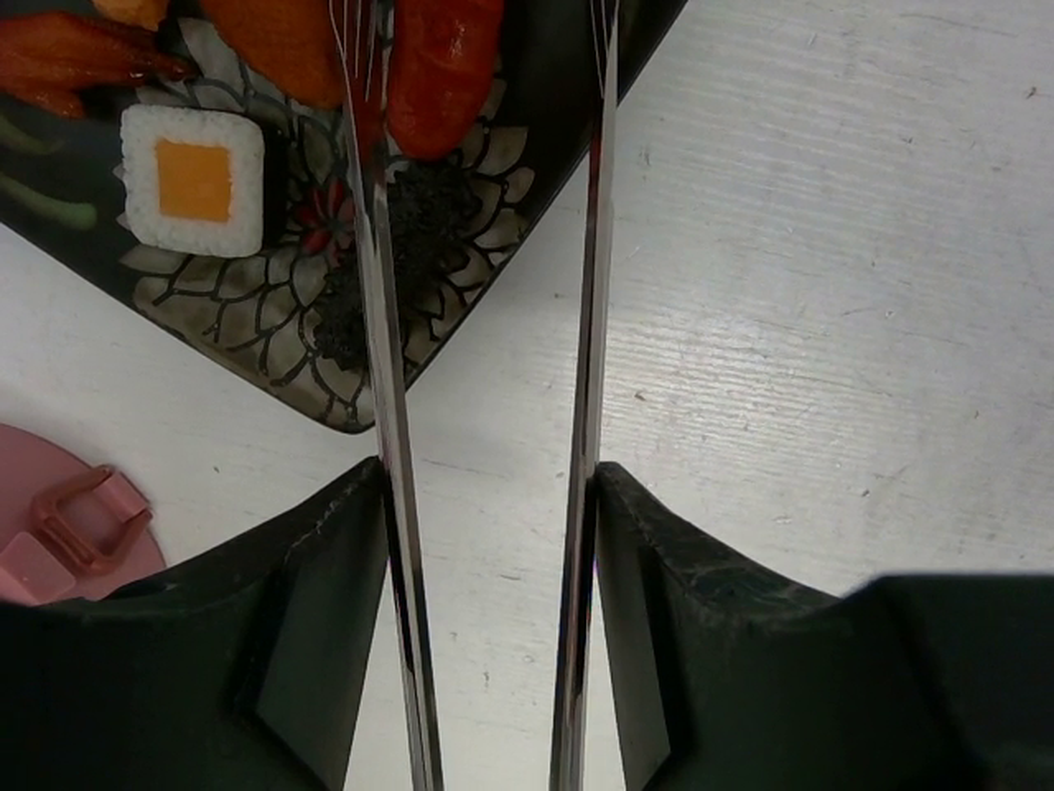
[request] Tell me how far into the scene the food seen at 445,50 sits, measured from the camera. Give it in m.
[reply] 0.154 m
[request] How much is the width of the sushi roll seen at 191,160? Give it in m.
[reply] 0.041 m
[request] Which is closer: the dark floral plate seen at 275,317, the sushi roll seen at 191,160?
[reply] the sushi roll
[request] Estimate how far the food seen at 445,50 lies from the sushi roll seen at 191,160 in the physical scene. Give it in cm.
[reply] 8.2 cm
